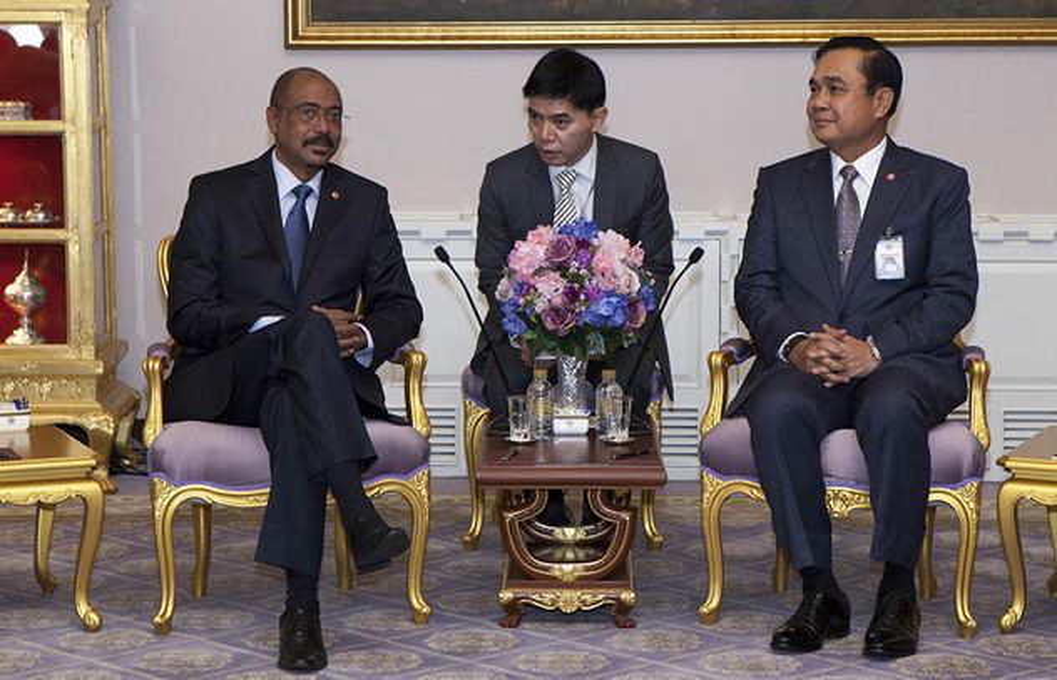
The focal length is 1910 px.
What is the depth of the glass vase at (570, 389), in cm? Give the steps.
Edge pixels: (571, 355), (571, 416)
Real size ≈ 17.0 cm
Apparent size = 416 - 355 = 61 px
Depth = focal length · real size / apparent size = 1910 · 17.0 / 61 = 532.3 cm
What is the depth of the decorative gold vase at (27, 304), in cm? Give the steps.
Edge pixels: (26, 249), (28, 345)
Real size ≈ 35.5 cm
Apparent size = √((28 - 26)² + (345 - 249)²) = 96 px
Depth = focal length · real size / apparent size = 1910 · 35.5 / 96 = 706.3 cm
